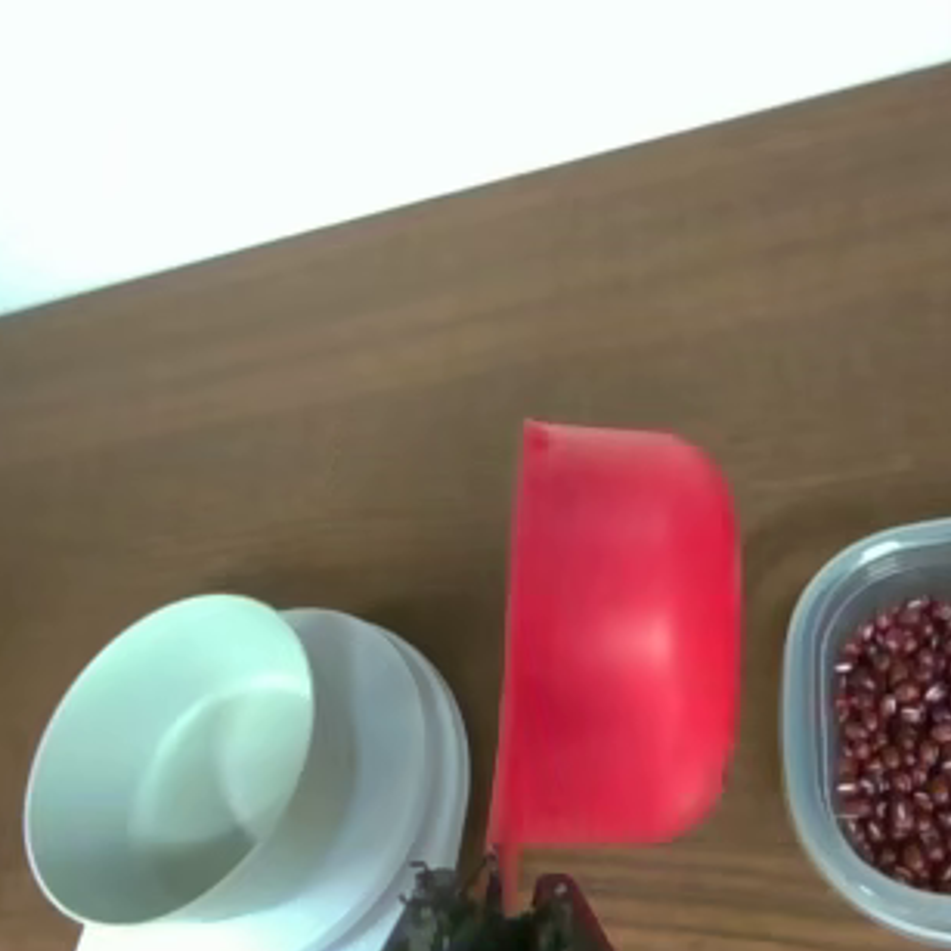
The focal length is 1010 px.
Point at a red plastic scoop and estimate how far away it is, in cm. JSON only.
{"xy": [617, 741], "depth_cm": 9.7}
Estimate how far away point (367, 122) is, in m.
0.565
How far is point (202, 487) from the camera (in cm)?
54.4
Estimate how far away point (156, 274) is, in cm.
68.0
